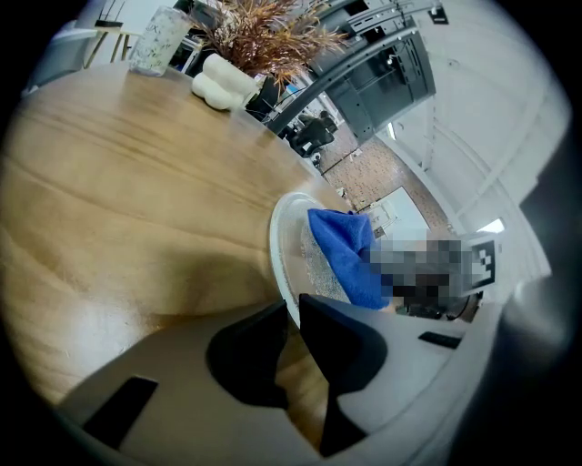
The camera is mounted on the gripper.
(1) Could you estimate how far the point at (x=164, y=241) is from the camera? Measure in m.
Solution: 0.065 m
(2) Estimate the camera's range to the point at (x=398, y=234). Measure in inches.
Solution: 99.4 in
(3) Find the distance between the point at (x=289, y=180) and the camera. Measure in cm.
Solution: 25.1 cm
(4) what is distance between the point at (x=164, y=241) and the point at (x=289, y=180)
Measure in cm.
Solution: 22.4 cm
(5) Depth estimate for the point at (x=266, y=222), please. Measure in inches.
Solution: 5.7 in
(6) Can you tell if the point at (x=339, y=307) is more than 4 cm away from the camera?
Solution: Yes
